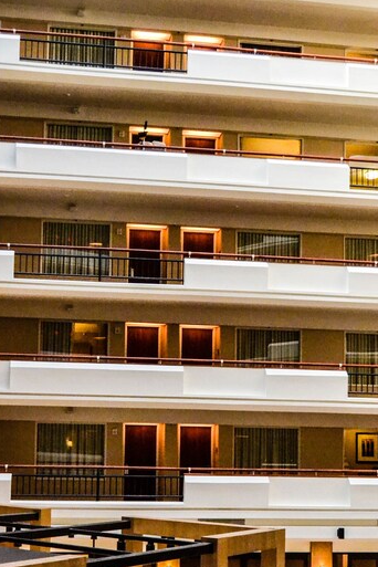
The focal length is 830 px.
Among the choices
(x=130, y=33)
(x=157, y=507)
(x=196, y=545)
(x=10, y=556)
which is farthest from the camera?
(x=130, y=33)

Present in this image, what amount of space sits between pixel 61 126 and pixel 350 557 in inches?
525

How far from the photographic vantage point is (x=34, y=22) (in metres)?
22.1

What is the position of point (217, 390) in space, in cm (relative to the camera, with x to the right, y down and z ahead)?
(68, 261, 2004)

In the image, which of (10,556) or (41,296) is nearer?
(10,556)

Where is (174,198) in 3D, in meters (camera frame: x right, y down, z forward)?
(-0.38, -2.11, 21.19)

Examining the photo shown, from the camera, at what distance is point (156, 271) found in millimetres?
21900

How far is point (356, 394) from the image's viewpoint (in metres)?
21.9

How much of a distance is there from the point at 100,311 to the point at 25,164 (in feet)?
13.1

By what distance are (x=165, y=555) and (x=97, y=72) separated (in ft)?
46.2

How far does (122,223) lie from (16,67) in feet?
14.8

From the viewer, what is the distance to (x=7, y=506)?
15.1 meters

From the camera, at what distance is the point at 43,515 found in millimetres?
14706

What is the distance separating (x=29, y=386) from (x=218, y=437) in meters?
5.11

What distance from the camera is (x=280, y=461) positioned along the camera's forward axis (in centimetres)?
2113

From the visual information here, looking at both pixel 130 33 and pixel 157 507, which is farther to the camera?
pixel 130 33

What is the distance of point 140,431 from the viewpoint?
21.0 meters

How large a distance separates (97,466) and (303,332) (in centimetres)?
660

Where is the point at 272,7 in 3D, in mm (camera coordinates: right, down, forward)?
(2136, -7070, 22429)

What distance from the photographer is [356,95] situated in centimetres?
2182

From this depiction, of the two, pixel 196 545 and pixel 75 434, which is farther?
pixel 75 434

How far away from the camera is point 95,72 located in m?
20.7

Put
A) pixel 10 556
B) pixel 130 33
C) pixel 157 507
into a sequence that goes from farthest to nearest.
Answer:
pixel 130 33, pixel 157 507, pixel 10 556
